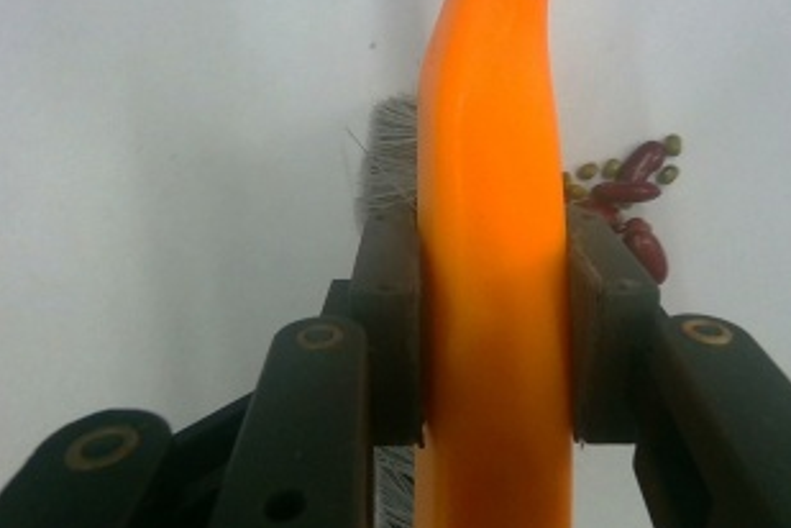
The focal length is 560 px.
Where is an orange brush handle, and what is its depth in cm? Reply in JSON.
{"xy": [495, 457], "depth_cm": 8.2}
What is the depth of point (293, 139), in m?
0.152
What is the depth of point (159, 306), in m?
0.147
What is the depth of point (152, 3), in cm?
15.5
